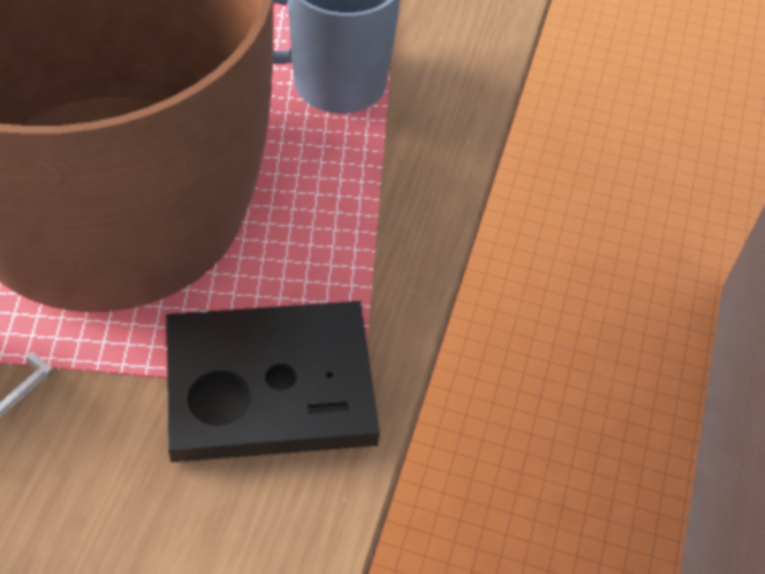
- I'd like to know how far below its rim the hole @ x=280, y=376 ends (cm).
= 1.1
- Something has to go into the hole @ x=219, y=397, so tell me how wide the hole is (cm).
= 3.5
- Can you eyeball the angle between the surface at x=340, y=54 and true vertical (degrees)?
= 2
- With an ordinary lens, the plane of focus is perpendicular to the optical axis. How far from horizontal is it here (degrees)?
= 36
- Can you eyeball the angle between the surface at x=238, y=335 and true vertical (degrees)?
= 90
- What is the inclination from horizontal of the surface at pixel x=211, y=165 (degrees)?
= 87
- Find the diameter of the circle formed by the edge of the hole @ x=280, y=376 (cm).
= 1.8
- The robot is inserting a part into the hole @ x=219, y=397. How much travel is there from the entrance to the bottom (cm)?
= 1.2
